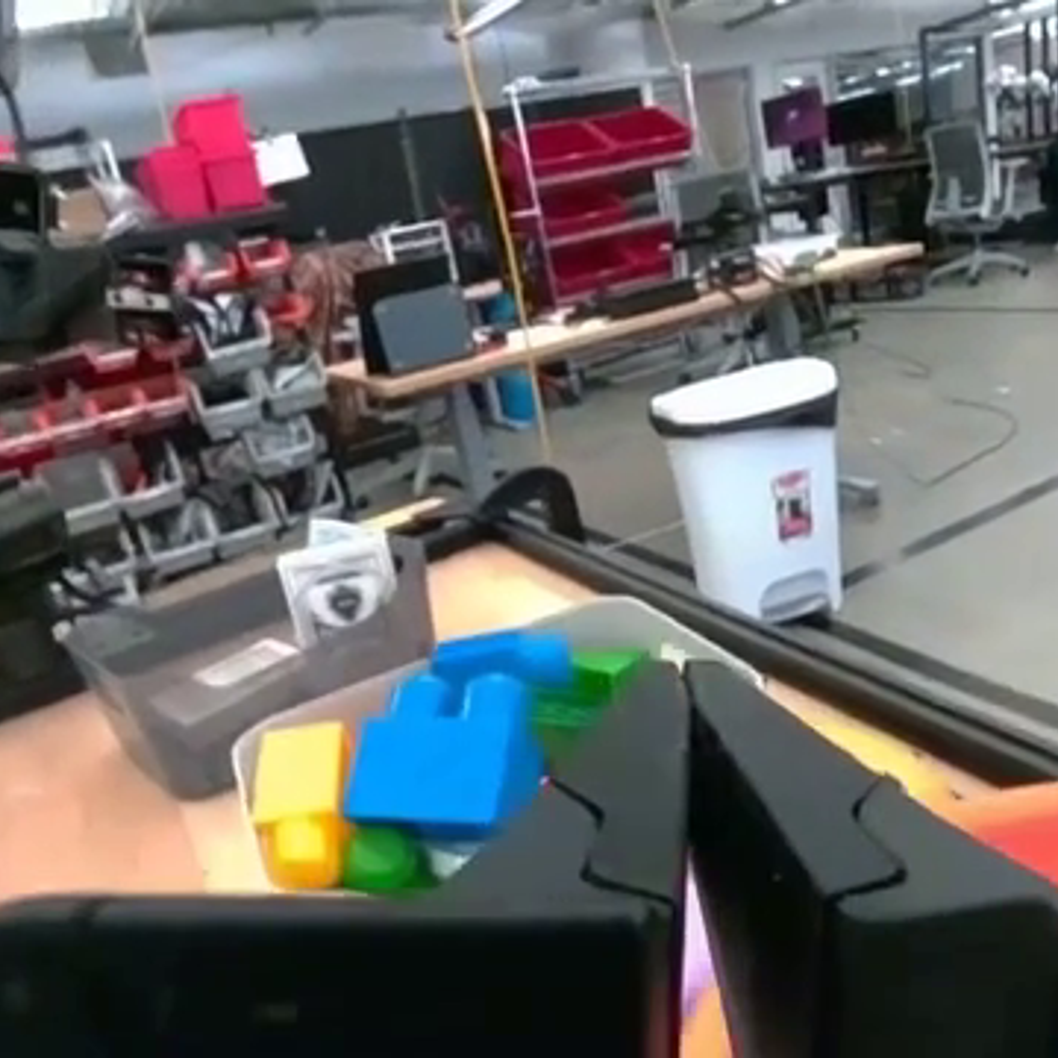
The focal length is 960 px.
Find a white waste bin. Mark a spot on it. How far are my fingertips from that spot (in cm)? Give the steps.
Where the fingertips would meet: pixel (676, 697), depth: about 10.9 cm
White waste bin: pixel (765, 483), depth: about 224.0 cm
Ahead = object depth - fingertip depth = 224.0 - 10.9 = 213.1 cm
Right of the fingertips: about 41.7 cm
Down from the fingertips: about -14.0 cm
Distance = sqrt(ahead^2 + right^2 + down^2) = sqrt(213.1^2 + 41.7^2 + (-14.0)^2) = 217.6 cm
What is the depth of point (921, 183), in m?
5.453
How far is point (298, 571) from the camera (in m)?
0.578
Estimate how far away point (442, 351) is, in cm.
241.0
